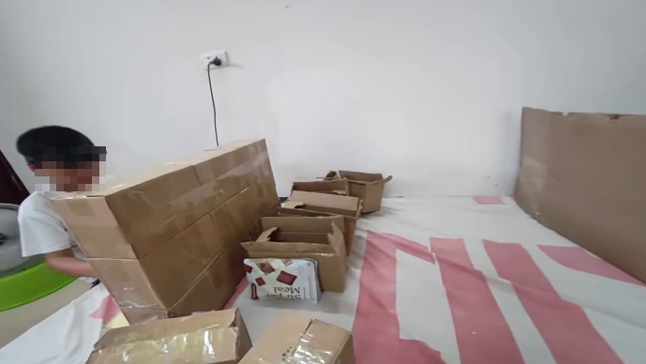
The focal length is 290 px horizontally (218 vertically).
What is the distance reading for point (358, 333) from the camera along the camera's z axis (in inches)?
21.91

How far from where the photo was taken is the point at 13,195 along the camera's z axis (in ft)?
6.566

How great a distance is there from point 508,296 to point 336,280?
1.159 feet

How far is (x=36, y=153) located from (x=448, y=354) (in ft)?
4.449

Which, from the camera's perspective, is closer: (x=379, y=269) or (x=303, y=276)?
(x=303, y=276)

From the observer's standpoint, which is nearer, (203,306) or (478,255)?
(203,306)

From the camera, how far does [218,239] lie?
2.095ft

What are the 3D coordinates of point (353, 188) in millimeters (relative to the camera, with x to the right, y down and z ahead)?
(105, 32, 1102)

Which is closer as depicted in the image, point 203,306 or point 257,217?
point 203,306

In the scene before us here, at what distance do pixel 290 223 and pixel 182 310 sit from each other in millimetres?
337

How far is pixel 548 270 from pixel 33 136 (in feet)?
5.020

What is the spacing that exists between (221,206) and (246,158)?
21.0 centimetres

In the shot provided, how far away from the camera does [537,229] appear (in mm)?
954

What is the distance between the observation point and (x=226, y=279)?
2.178ft

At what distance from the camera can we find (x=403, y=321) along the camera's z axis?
0.576m

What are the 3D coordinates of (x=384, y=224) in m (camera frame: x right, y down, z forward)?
(0.206, 0.194, 1.046)

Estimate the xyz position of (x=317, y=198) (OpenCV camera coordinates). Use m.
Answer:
(-0.024, 0.072, 0.942)

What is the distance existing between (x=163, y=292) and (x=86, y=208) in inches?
8.89

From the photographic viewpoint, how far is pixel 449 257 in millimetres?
803

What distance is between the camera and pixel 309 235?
74.0cm

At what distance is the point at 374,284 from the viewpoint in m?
0.701
